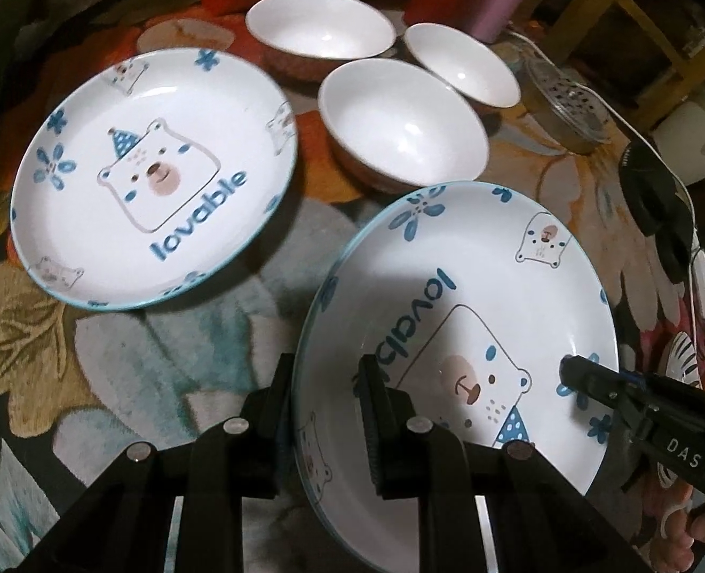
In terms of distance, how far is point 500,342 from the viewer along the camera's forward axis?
0.159 metres

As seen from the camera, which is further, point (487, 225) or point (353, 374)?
point (487, 225)

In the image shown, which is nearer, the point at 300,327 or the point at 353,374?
the point at 353,374

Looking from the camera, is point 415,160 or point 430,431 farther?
point 415,160

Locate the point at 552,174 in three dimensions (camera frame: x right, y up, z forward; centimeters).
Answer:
(20.5, 11.2, 27.6)

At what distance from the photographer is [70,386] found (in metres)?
0.132

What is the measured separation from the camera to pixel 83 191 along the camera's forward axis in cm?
15.2

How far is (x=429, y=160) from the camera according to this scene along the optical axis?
0.694 ft

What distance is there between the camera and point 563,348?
16.5cm

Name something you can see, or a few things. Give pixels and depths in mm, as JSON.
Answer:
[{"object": "white bear plate", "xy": [468, 310], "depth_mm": 156}]

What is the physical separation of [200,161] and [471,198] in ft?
0.518

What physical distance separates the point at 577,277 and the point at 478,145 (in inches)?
4.10

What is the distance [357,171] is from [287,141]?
4.3 cm

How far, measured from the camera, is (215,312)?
0.168 m

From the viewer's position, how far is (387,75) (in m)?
0.192

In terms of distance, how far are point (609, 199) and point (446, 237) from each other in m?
0.323

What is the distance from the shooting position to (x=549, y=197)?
0.263m

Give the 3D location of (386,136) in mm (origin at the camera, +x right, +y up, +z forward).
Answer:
(24, 103, 210)
